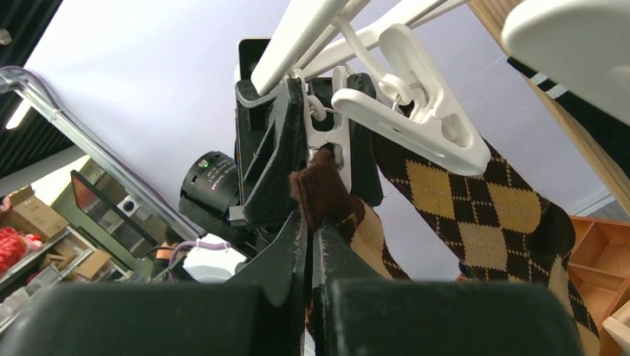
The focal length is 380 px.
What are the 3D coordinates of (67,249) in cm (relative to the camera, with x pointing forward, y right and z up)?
(399.9, -265.0, -75.9)

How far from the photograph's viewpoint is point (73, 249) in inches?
158.79

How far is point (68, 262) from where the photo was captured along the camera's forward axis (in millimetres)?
3968

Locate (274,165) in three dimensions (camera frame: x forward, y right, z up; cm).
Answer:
(15.7, -1.7, 0.5)

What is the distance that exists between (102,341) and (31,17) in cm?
332.1

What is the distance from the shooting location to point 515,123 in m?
0.68

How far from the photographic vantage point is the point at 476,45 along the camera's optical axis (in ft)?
2.09

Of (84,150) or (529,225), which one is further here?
(84,150)

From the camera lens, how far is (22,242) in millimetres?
3693

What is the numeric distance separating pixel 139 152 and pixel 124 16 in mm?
279

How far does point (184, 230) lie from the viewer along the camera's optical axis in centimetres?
85.0

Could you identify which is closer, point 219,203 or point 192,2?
point 219,203

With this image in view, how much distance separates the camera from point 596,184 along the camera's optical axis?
70.3 cm

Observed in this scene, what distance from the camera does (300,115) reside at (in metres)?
0.14

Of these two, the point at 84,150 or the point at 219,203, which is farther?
the point at 84,150

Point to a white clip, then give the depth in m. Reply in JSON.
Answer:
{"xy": [328, 132], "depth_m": 0.149}

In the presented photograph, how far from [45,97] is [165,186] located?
0.31 meters

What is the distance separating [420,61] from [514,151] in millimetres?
682
